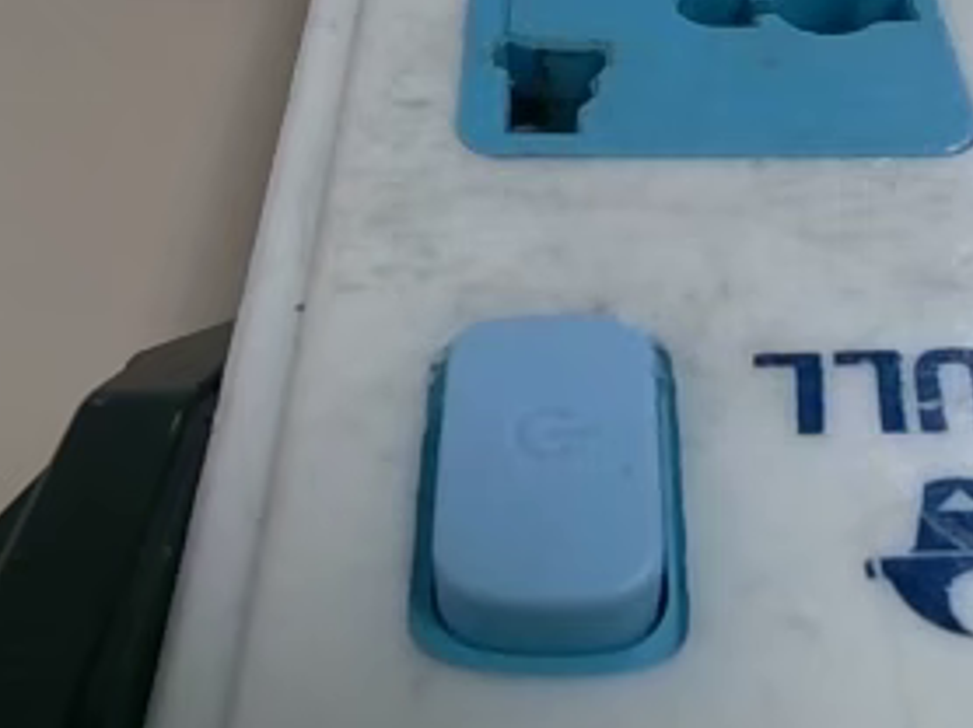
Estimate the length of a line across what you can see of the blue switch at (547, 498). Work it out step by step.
Physical size: about 1.8 cm
Opposite edges: (547, 316), (547, 670)
Size in the image = 670 - 316 = 354 px
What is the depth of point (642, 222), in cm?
8.0
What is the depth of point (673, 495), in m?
0.066
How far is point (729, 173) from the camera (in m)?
0.083
